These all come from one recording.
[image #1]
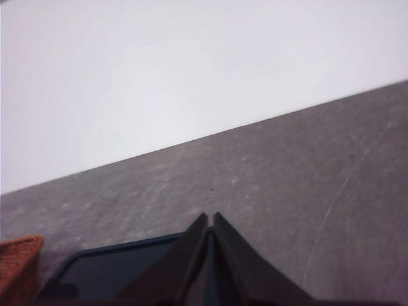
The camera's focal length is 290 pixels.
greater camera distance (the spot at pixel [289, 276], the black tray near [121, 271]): The black tray near [121, 271].
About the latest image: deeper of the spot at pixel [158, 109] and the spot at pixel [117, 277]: The spot at pixel [158, 109].
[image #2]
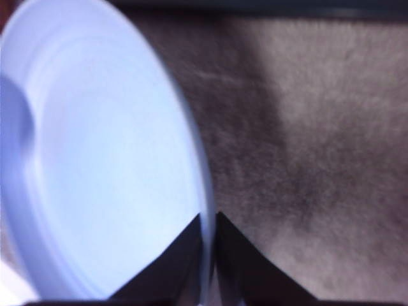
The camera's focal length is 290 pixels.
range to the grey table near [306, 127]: 12.1 cm.
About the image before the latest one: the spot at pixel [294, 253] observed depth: 31.1 cm.
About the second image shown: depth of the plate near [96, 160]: 17.4 cm.
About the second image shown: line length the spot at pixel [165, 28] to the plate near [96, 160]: 8.6 cm.
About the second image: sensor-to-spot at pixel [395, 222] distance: 10.7 cm.
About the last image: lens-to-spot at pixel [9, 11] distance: 20.8 cm.
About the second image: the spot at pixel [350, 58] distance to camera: 11.0 cm.
